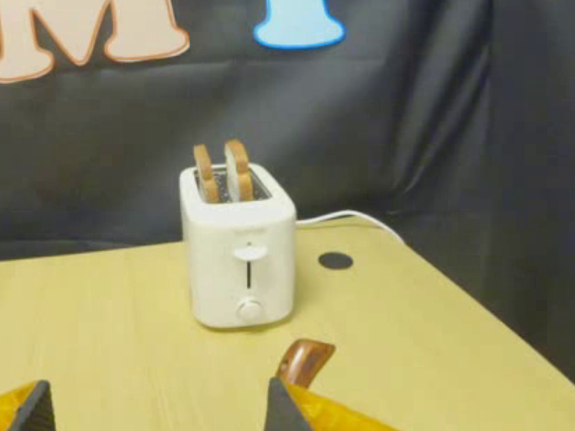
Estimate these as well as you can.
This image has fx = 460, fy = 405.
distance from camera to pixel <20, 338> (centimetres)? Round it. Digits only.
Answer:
46
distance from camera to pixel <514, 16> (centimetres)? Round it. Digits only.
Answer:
74
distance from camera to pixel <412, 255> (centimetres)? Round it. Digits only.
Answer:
69
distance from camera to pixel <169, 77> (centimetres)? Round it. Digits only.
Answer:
73
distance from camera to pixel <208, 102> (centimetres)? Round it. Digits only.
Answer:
76
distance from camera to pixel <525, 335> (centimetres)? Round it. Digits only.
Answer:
81
